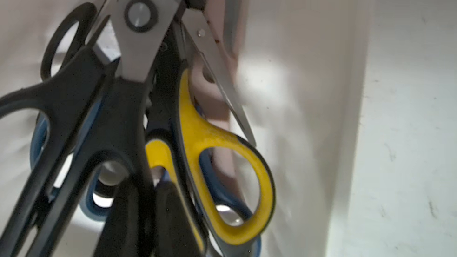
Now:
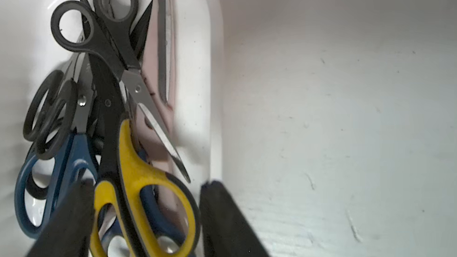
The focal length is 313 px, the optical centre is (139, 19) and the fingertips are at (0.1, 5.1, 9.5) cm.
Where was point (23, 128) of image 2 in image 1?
[40, 70]
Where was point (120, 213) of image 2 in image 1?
[177, 178]
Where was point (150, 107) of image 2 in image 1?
[214, 57]
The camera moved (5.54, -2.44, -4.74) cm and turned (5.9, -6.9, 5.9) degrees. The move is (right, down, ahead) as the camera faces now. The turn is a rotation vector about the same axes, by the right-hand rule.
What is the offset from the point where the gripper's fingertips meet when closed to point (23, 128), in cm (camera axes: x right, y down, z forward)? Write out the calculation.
In image 1: (40, 70)
Lens distortion: small
Without the rotation = (40, 70) rotated by (-5.9, 6.9, -5.9) degrees = (86, 110)
Parallax in x = 86 - 23 = 63 px
Pixels from centre = 86 - 139 = -53 px
Depth = (focal length * move right - pixels from centre * move ahead) / parallax = (313 * 5.54 - (-53) * (-4.74)) / 63 = (1734.02 - 251.22) / 63 = 1482.8 / 63 = 23.5 cm
Right of the camera ~ -8.7 cm
Down from the camera ~ 7.6 cm
Offset = (right, down, depth) - fingertips = (-8.7, 7.6, 23.5) - (0.1, 5.1, 9.5) = (-8.8, 2.5, 14.0) cm
If I closed now, would that point be between the fingertips? no
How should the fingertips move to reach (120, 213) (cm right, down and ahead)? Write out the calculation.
In image 1: (177, 178)
Lens distortion: small
Without the rotation = (177, 178) rotated by (-5.9, 6.9, -5.9) degrees = (239, 219)
Parallax in x = 239 - 120 = 119 px
Pixels from centre = 239 - 139 = 100 px
Depth = (focal length * move right - pixels from centre * move ahead) / parallax = (313 * 5.54 - 100 * (-4.74)) / 119 = (1734.02 - (-474)) / 119 = 2208.02 / 119 = 18.6 cm
Right of the camera ~ -1.1 cm
Down from the camera ~ 10.8 cm
Offset = (right, down, depth) - fingertips = (-1.1, 10.8, 18.6) - (0.1, 5.1, 9.5) = (-1.2, 5.7, 9.1) cm
If I closed now, would that point be between the fingertips? no
